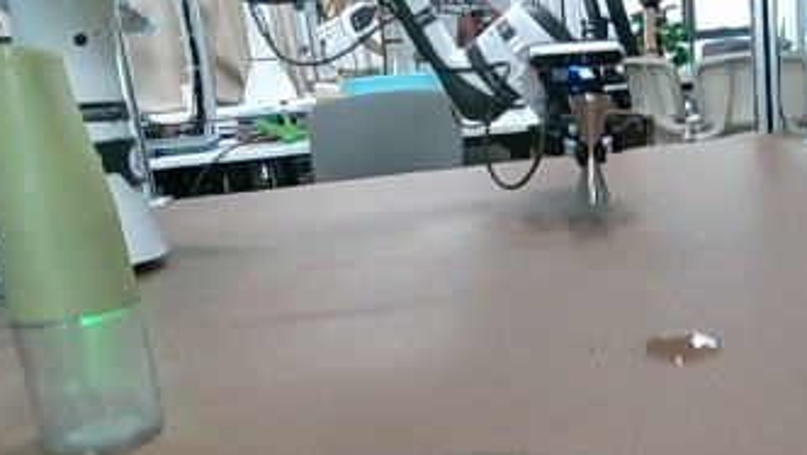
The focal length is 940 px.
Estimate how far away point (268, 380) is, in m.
0.661
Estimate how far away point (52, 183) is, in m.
0.520
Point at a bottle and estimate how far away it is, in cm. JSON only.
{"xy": [69, 278], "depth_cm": 53.1}
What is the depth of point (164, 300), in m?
0.943
